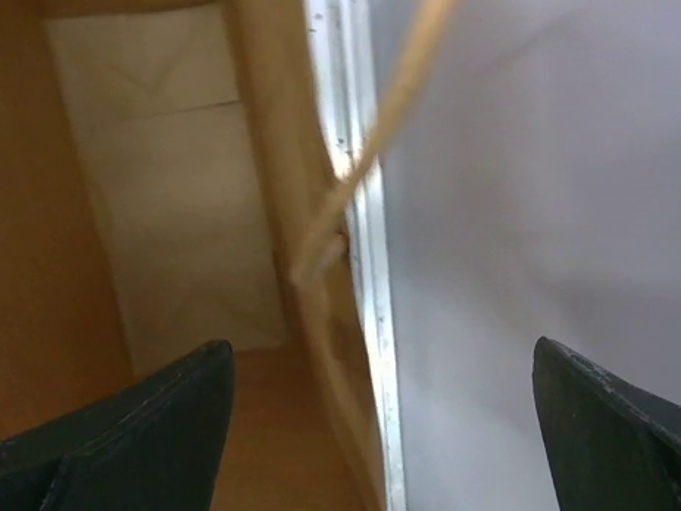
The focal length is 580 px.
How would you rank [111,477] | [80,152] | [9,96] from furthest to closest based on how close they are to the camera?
[80,152] → [9,96] → [111,477]

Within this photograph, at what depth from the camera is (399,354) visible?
0.475 metres

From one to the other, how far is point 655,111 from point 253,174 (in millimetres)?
317

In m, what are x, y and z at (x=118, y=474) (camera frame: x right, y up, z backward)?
(-0.032, -0.032, -0.085)

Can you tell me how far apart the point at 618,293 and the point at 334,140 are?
1.005ft

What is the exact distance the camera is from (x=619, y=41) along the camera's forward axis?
0.182 meters

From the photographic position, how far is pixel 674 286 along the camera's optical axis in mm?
165

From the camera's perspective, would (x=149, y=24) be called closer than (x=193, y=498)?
No

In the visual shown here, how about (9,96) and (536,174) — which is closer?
(536,174)

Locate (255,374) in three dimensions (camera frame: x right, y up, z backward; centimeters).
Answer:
(-5.6, -7.9, -38.6)

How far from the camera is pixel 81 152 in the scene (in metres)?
0.419

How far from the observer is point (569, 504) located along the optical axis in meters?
0.112

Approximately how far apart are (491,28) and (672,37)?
11.9 cm

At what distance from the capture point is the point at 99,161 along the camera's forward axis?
1.388 ft

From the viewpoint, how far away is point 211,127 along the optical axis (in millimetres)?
434

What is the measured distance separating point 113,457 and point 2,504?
0.024 metres

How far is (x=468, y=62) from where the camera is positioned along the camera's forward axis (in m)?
0.294

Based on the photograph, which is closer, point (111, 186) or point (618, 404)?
point (618, 404)

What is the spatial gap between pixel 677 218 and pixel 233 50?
341 millimetres

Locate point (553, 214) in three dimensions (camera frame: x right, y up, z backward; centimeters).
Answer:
(8.6, 1.7, -22.9)

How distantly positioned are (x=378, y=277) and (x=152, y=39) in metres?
0.243

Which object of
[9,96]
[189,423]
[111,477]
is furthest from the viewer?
[9,96]

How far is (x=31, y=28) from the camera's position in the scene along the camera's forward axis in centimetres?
36.4
